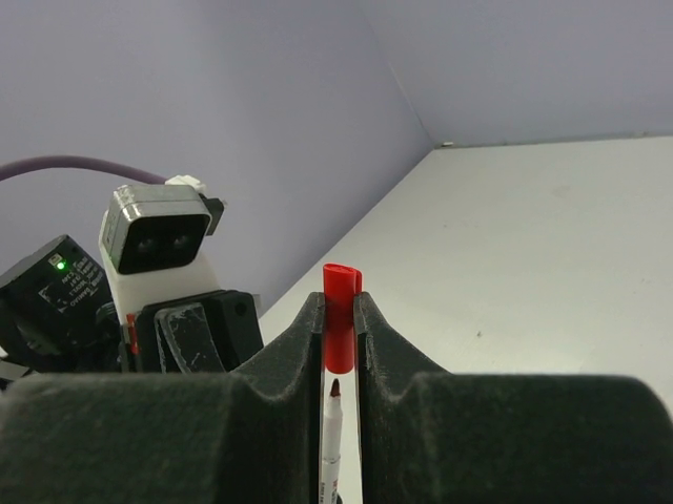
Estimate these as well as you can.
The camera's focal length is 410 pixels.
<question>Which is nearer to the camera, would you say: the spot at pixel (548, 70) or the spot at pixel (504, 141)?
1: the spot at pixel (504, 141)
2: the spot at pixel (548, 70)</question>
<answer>2</answer>
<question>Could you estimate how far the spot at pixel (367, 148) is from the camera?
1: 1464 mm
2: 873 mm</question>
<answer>2</answer>
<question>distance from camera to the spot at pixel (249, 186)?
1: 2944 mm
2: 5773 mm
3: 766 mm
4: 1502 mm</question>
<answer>3</answer>
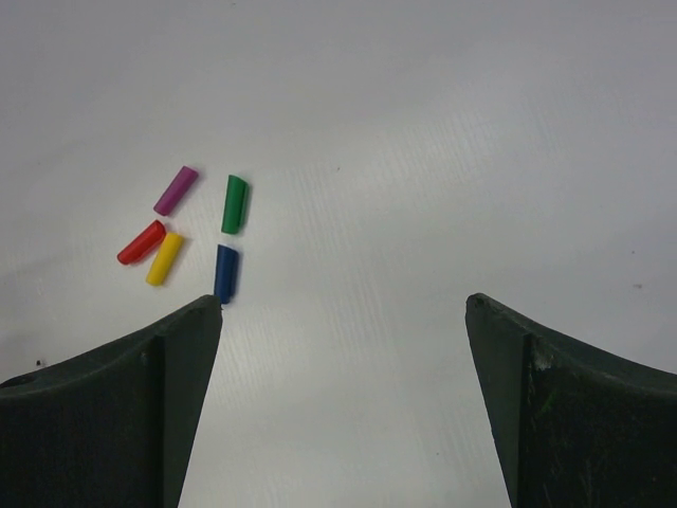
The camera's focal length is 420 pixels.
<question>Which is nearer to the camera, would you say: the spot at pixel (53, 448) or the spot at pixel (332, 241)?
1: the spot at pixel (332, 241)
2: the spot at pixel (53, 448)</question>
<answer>2</answer>
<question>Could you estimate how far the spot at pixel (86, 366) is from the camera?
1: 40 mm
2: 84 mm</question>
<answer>2</answer>
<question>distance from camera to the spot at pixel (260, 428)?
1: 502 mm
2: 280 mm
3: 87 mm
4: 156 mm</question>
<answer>2</answer>
